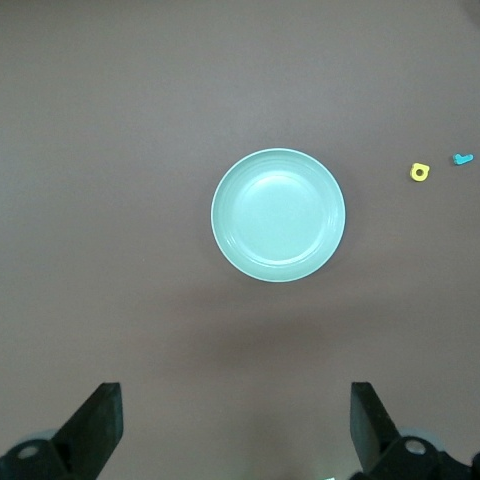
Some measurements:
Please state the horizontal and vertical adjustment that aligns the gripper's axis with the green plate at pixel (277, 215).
Right by 3.3cm / up by 6.9cm.
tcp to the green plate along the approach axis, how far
43.4cm.
